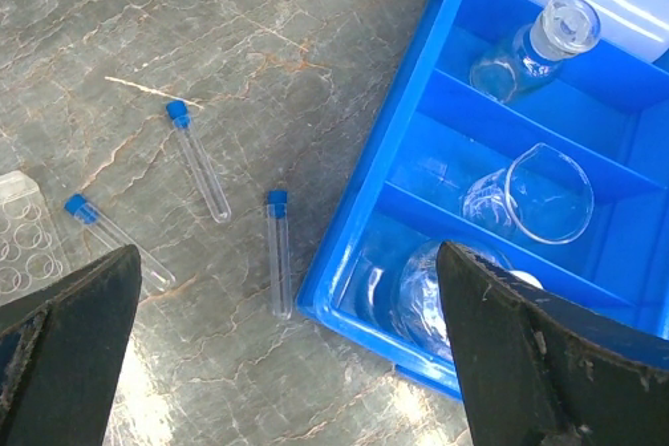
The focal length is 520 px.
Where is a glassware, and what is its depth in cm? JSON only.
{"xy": [527, 61], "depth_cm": 34.1}
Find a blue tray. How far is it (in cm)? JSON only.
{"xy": [627, 117], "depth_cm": 40.8}
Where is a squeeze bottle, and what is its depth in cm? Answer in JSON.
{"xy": [641, 15], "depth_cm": 36.9}
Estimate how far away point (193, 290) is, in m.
0.335
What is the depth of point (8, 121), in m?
0.338
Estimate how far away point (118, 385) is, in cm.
31.6
